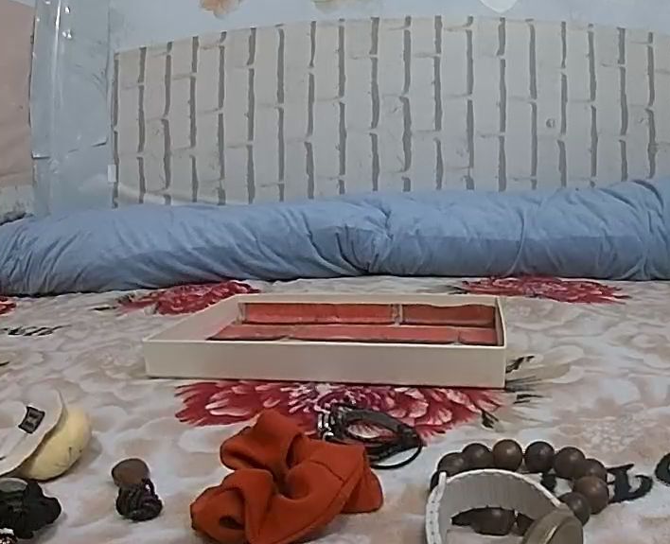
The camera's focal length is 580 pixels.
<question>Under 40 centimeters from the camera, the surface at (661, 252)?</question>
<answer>No</answer>
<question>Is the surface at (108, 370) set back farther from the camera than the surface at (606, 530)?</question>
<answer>Yes</answer>
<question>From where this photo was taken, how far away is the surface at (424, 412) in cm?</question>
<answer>42.1 centimeters</answer>
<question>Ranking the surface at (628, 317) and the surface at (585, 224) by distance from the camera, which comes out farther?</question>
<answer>The surface at (585, 224)</answer>
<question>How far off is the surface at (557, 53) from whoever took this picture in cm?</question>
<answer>138.2 centimeters</answer>
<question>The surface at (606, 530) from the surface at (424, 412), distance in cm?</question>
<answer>20.1 centimeters</answer>
